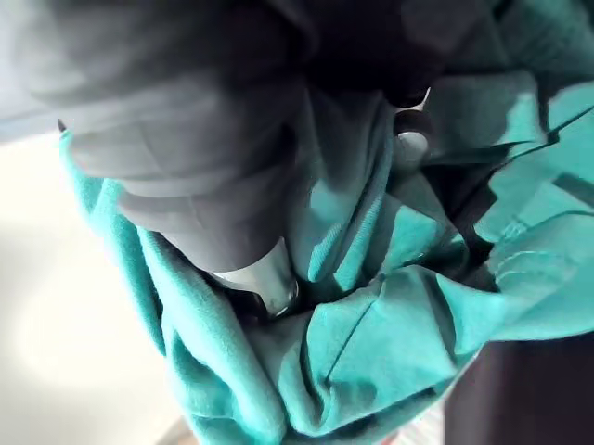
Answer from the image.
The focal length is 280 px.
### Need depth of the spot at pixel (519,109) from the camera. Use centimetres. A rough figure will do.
I'd say 8 centimetres.

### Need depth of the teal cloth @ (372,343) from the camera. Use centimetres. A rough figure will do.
I'd say 9 centimetres.

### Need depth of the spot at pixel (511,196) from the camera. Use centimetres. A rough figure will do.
I'd say 9 centimetres.

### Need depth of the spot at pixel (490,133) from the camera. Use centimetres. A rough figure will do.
I'd say 9 centimetres.

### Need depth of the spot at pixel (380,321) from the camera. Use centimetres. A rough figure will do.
I'd say 8 centimetres.

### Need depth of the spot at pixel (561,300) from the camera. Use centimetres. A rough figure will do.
I'd say 8 centimetres.

